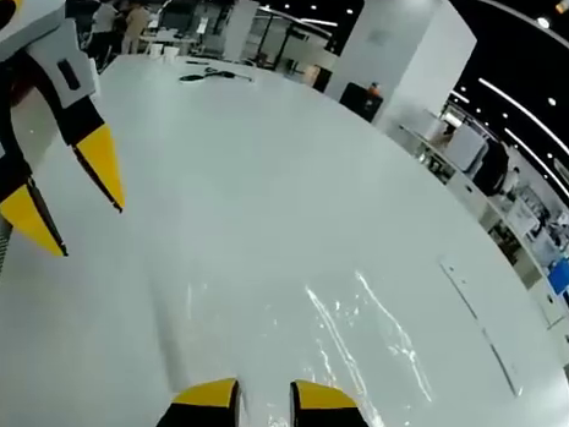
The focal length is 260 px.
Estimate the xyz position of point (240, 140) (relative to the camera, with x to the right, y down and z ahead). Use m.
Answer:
(-0.076, -0.134, 0.447)

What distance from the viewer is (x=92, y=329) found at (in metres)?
0.128

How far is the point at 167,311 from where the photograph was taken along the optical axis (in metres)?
0.165

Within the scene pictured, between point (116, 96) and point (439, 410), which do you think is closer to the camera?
point (439, 410)

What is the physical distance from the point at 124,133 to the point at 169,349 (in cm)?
34.8

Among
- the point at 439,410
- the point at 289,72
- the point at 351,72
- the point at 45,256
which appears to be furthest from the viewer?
the point at 289,72

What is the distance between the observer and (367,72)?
241.5 cm

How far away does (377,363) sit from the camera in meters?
0.194

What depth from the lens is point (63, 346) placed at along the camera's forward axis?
0.351 ft

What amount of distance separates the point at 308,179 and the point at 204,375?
13.09 inches

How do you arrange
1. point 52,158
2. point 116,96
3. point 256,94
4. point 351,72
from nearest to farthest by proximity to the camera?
point 52,158 < point 116,96 < point 256,94 < point 351,72

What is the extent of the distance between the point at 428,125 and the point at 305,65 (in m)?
4.405

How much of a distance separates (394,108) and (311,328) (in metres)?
2.707

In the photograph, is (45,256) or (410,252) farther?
(410,252)

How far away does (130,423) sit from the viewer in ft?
0.305

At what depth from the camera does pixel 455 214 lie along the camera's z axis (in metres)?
0.691

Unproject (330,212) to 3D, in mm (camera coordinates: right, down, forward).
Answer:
(66, -3, 363)

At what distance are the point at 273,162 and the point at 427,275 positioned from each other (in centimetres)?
30.2

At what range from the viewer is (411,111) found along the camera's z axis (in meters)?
2.467

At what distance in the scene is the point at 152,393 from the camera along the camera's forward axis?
0.378 feet

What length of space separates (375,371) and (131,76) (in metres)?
0.946

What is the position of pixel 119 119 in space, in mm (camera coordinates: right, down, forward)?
(-291, -186, 378)

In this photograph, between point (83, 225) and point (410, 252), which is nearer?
point (83, 225)
